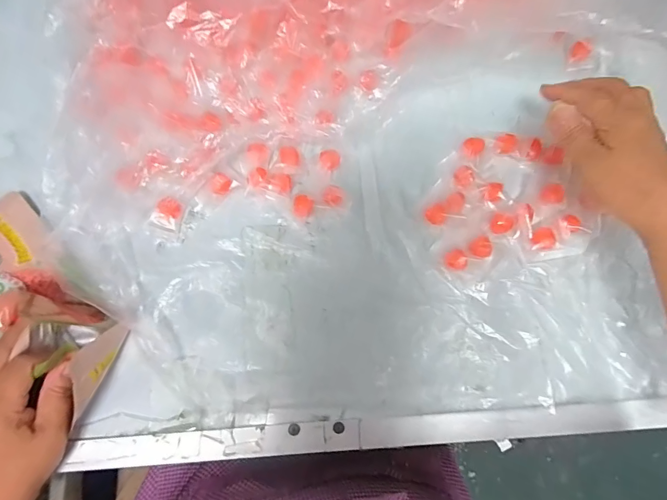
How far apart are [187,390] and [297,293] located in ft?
0.427

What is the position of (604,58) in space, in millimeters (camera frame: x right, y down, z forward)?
(279, -198, 381)

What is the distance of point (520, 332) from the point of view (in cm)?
33.9

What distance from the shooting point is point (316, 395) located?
332mm

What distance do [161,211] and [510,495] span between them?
1.054 meters

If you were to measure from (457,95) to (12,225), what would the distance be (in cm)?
46.2

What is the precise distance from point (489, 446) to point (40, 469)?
0.969 metres

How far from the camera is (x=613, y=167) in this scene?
0.908ft

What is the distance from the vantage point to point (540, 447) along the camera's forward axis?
0.944 m

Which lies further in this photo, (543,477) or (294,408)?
(543,477)

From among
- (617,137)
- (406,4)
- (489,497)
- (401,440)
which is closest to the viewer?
(617,137)

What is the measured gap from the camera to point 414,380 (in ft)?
1.099

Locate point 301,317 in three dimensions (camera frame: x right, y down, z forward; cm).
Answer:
(-3.0, 6.3, 34.3)

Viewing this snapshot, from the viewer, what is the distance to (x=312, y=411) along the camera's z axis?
0.330m

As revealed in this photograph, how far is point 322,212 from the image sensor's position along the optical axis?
36.4 centimetres

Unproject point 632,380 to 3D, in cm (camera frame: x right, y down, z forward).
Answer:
(26.1, 11.4, 32.3)

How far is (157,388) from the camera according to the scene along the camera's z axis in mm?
333

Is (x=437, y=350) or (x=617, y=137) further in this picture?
(x=437, y=350)

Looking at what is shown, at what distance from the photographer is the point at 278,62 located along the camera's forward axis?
360 millimetres

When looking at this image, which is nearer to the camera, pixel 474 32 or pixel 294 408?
pixel 294 408

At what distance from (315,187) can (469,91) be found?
0.637ft

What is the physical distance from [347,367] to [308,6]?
1.119ft

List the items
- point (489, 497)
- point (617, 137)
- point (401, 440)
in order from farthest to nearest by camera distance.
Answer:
1. point (489, 497)
2. point (401, 440)
3. point (617, 137)
